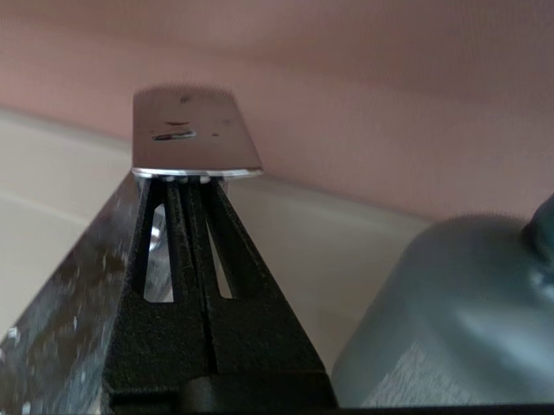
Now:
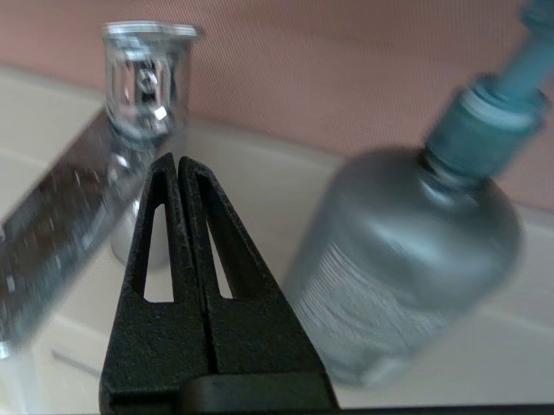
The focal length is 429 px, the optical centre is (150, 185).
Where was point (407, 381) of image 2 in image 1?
out of view
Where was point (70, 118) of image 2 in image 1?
[94, 169]
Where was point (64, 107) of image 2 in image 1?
[86, 157]
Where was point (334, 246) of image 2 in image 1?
[413, 341]
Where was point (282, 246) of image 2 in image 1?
[332, 309]
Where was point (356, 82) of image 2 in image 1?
[419, 132]
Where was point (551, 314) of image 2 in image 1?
out of view
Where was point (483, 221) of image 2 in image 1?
out of view
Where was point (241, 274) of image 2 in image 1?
on the gripper
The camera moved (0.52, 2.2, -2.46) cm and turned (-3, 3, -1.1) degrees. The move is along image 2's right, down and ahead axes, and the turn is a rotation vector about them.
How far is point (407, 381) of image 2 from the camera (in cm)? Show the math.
Match in image 1: out of view, so can't triangulate
Depth by eye ≈ 23.8 cm
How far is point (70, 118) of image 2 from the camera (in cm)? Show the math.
Match in image 1: (94, 169)
Lens distortion: small
Without the rotation = (94, 169) rotated by (3, -3, 1.1) degrees = (71, 145)
Shift in y = 145 - 118 = 27 px
Pixels from centre = 145 - 185 = -40 px
Depth = (focal length × move down - pixels from centre × move ahead) / shift = (429 × 2.2 - (-40) × (-2.46)) / 27 = (943.8 - 98.4) / 27 = 845.4 / 27 = 31.3 cm
